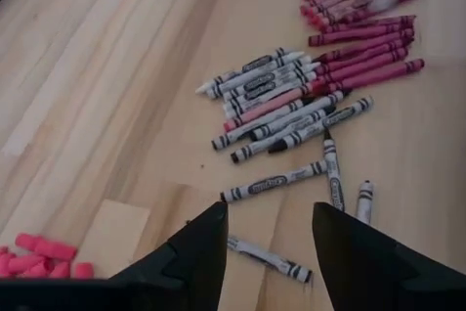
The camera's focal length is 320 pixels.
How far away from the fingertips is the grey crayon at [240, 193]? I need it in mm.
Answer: Around 117 mm to the grey crayon at [240, 193].
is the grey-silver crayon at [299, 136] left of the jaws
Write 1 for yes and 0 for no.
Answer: 0
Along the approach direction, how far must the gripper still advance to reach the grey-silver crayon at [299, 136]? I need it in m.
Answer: 0.14 m along the approach axis.
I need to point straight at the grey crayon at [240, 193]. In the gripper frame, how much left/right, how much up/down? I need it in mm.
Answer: It's 13 mm left and 42 mm down in the gripper's frame.
